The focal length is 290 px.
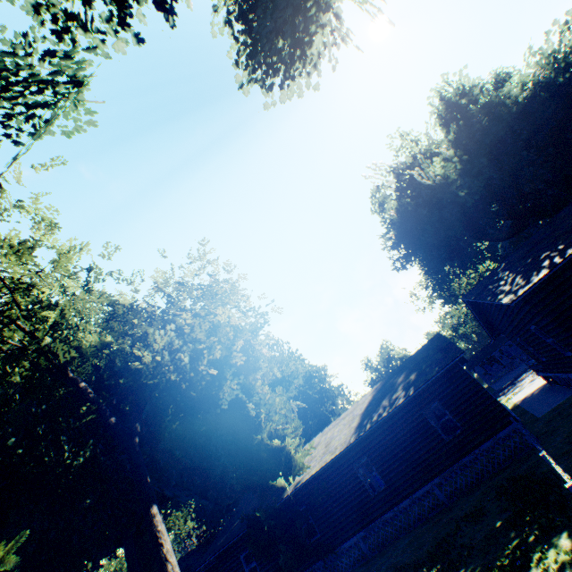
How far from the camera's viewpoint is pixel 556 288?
10.4m

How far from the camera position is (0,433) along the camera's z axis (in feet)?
52.9

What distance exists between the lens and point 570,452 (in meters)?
9.80

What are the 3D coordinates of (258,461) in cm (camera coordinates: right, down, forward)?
(-189, 1217, 1981)

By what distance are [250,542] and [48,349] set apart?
54.6 feet

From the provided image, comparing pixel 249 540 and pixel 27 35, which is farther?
pixel 249 540

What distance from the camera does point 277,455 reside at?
19078mm

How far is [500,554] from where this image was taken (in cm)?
752

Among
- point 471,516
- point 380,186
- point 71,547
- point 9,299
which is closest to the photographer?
point 471,516

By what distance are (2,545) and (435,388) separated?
17.6 m

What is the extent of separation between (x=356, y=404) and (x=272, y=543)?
986cm

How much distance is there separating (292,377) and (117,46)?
101 ft

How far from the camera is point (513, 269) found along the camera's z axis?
1295 centimetres

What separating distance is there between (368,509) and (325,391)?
62.4 feet

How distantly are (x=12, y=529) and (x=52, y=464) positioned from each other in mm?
2868

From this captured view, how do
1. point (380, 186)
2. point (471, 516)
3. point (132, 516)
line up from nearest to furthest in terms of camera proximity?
point (471, 516)
point (132, 516)
point (380, 186)

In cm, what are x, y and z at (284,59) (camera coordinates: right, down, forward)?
(-4, -719, 908)

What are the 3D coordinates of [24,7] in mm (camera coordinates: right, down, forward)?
(-9783, -10419, 10703)

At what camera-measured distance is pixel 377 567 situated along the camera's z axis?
1275cm

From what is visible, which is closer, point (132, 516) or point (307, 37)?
point (307, 37)

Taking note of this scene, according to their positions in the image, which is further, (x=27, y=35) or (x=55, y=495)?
(x=55, y=495)

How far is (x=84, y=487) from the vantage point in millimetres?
14391

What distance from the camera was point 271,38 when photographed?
976cm
